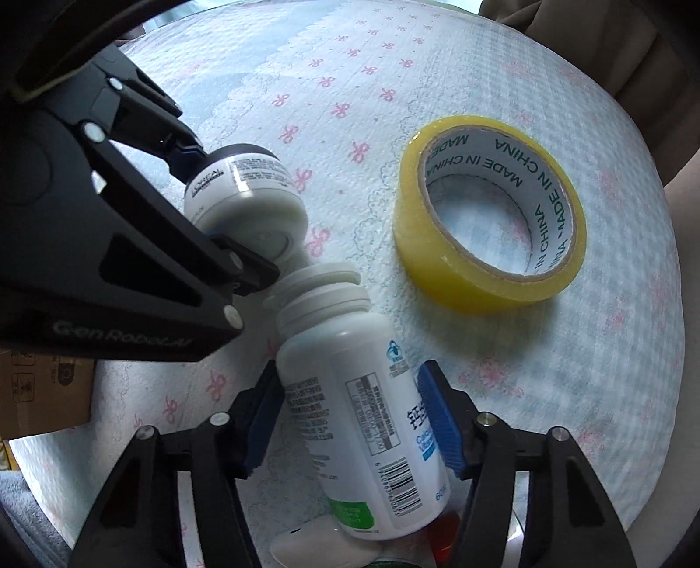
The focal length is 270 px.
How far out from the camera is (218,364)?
12.6 centimetres

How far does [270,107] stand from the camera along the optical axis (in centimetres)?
15.2

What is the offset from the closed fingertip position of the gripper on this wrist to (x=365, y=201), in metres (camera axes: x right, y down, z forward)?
(0.007, -0.088, 0.007)

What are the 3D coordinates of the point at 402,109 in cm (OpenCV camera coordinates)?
(3.6, -12.9, 14.7)

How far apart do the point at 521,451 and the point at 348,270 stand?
3.50 inches

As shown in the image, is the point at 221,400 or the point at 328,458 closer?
the point at 328,458

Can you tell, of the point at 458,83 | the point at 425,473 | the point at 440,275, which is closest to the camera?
the point at 425,473

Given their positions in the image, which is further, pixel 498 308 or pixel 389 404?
pixel 498 308

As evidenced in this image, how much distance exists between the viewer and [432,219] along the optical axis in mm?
96

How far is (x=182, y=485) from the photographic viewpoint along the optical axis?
0.113 m

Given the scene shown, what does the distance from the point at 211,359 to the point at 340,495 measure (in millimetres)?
94

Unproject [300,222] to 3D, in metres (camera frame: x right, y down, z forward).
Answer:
(-0.020, -0.031, 0.104)

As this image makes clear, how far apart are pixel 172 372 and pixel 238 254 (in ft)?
0.303

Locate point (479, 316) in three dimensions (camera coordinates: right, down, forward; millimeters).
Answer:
(64, 9, 122)

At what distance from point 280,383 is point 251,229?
2.48 inches

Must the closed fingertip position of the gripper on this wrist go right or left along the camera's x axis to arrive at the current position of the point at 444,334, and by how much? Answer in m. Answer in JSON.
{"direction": "right", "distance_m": 0.044}

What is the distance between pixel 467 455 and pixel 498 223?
0.396 ft

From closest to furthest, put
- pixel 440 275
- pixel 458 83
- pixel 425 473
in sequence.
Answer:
1. pixel 425 473
2. pixel 440 275
3. pixel 458 83

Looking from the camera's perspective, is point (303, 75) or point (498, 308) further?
point (303, 75)

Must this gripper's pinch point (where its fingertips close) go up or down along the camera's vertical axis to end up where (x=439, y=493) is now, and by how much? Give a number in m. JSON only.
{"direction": "down", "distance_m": 0.038}

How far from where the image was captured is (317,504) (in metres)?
0.111

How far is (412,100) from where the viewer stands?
0.148 meters

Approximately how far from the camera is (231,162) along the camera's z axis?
89 mm

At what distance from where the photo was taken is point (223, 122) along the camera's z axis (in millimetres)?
152

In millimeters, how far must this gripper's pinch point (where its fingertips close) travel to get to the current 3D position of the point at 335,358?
48

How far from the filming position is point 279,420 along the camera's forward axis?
119 mm

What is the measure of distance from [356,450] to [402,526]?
0.038 meters
